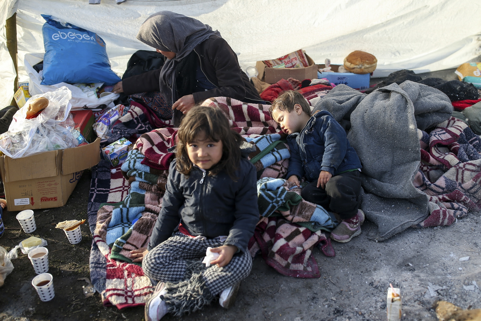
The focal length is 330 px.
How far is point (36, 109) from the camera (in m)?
2.812
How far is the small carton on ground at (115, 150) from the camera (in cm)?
335.5
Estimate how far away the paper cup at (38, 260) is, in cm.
213.7
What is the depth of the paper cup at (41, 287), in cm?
193.6
